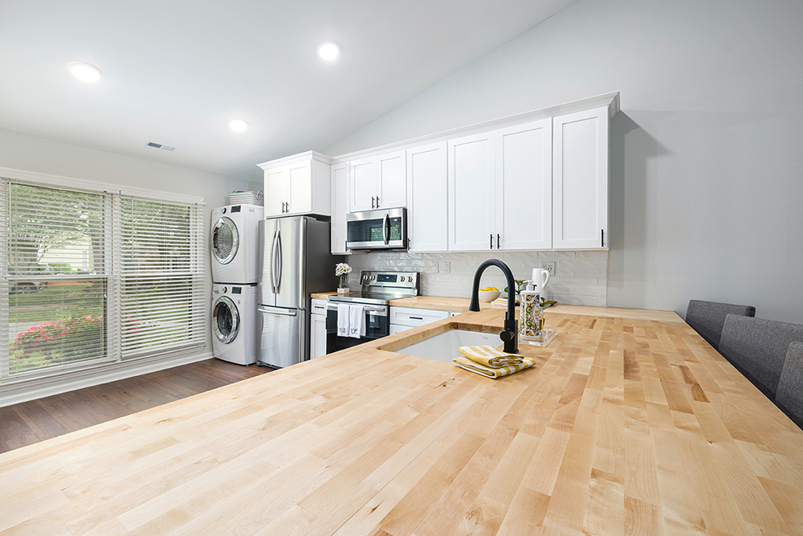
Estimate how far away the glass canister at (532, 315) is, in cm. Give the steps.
Edge pixels: (533, 284), (530, 340)
Real span ≈ 23.0 cm
Span in the image = √((533 − 530)² + (340 − 284)²) = 56 px
Focal length ≈ 350 px
Depth = focal length × real span ÷ span in the image = 350 × 23.0 ÷ 56 = 143.8 cm
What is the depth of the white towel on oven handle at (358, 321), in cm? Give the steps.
Edge pixels: (357, 304), (357, 338)
Real span ≈ 31.7 cm
Span in the image = 338 − 304 = 34 px
Depth = focal length × real span ÷ span in the image = 350 × 31.7 ÷ 34 = 326.3 cm
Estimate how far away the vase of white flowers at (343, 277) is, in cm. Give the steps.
Edge pixels: (343, 262), (343, 293)
Real span ≈ 34.4 cm
Span in the image = 293 − 262 = 31 px
Depth = focal length × real span ÷ span in the image = 350 × 34.4 ÷ 31 = 388.4 cm
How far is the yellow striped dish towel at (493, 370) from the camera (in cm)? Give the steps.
Edge pixels: (453, 361), (535, 361)
Real span ≈ 24.5 cm
Span in the image = 535 − 453 = 82 px
Depth = focal length × real span ÷ span in the image = 350 × 24.5 ÷ 82 = 104.6 cm
